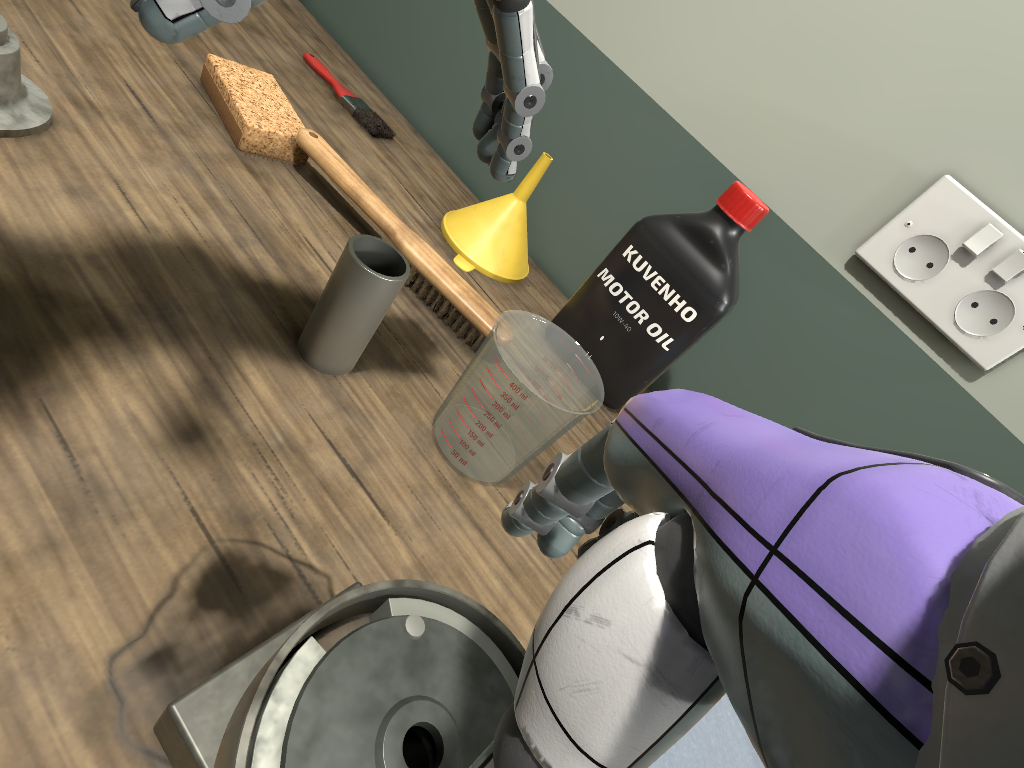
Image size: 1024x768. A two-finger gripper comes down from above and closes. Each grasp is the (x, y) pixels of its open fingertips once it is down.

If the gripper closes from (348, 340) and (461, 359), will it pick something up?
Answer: No

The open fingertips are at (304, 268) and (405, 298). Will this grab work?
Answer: Yes

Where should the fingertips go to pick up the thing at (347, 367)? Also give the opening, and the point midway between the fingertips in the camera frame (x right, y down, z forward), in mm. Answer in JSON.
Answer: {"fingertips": [[314, 267], [403, 317]], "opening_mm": 62, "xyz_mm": [-97, -58, 351]}

